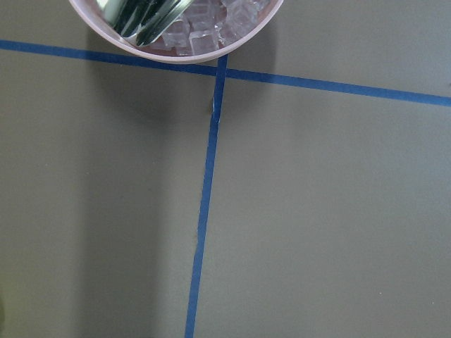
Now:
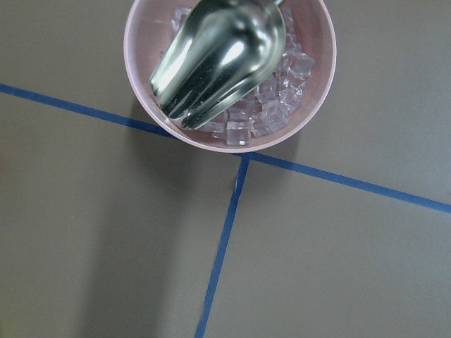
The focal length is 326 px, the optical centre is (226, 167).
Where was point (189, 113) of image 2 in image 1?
[143, 27]
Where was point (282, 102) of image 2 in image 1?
[249, 1]
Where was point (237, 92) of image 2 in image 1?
out of view
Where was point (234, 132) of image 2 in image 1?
[199, 42]
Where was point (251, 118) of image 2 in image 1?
[216, 26]
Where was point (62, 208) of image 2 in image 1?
[35, 158]
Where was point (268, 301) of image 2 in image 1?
[263, 223]
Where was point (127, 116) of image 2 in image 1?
[83, 49]
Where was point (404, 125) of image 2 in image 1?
[393, 14]
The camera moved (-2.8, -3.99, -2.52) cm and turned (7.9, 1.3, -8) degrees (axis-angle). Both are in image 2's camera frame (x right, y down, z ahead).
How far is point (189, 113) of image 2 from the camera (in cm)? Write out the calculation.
Same point in image 1: (143, 27)
Lens distortion: small
Corrected for the turn = (143, 27) rotated by (-7.9, -1.3, 8) degrees = (156, 67)
Disparity in y = 67 − 113 = -46 px
Pixels from centre = 67 − 167 = -100 px
Depth = (focal length × move down − pixels from centre × move ahead) ÷ disparity = (326 × (-3.99) − (-100) × (-2.52)) ÷ (-46) = (-1300.74 − 252) ÷ (-46) = -1552.74 ÷ (-46) = 33.8 cm
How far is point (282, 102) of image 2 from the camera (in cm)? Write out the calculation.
Same point in image 1: (249, 1)
Lens distortion: small
Corrected for the turn = (249, 1) rotated by (-7.9, -1.3, 8) degrees = (259, 58)
Disparity in y = 58 − 102 = -44 px
Pixels from centre = 58 − 167 = -109 px
Depth = (focal length × move down − pixels from centre × move ahead) ÷ disparity = (326 × (-3.99) − (-109) × (-2.52)) ÷ (-44) = (-1300.74 − 274.68) ÷ (-44) = -1575.42 ÷ (-44) = 35.8 cm
